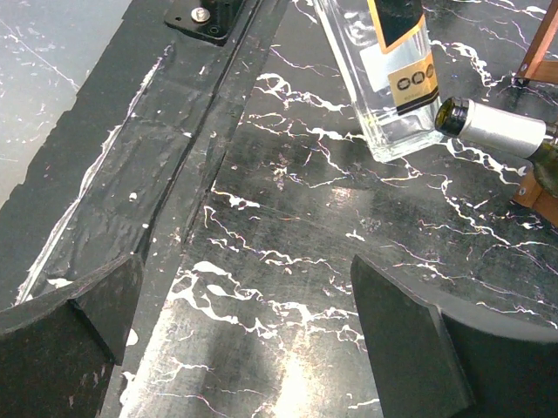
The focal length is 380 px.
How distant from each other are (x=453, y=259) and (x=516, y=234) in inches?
2.74

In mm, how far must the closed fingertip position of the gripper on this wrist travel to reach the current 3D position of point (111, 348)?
58

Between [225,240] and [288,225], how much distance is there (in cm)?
5.6

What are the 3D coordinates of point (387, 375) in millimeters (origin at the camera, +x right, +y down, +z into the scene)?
(32, 49, 114)

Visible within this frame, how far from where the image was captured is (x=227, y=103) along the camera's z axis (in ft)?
1.22

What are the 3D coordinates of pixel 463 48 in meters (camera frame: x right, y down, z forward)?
(0.206, -0.180, 0.439)

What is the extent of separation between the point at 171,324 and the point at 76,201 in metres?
0.13

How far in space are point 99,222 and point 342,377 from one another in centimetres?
23.0

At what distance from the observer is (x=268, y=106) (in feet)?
1.22

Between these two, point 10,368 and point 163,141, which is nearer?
point 10,368

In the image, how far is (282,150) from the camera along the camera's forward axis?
1.167ft

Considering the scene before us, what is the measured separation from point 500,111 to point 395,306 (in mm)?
242

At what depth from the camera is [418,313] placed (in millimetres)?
92

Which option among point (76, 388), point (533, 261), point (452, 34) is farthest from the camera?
point (452, 34)

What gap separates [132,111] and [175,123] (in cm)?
4.2

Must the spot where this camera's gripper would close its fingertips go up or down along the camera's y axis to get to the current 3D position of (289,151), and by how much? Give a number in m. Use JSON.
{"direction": "up", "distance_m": 0.075}

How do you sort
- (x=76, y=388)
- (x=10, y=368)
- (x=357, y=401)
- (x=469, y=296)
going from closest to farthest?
(x=10, y=368) < (x=76, y=388) < (x=357, y=401) < (x=469, y=296)

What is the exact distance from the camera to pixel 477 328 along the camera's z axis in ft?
0.25

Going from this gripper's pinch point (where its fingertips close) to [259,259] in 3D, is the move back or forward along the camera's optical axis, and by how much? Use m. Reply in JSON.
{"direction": "forward", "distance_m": 0.165}

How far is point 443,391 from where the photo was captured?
81 mm

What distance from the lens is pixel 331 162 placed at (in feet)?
1.18

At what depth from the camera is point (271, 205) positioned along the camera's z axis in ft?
1.09

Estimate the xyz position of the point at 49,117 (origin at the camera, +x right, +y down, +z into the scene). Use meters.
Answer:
(-0.212, -0.085, 0.333)

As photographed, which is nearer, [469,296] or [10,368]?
[10,368]

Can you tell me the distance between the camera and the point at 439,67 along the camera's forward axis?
1.386 ft

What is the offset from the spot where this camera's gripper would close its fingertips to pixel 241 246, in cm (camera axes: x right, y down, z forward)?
(-1.9, 1.1, 16.7)

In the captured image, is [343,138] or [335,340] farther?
[343,138]
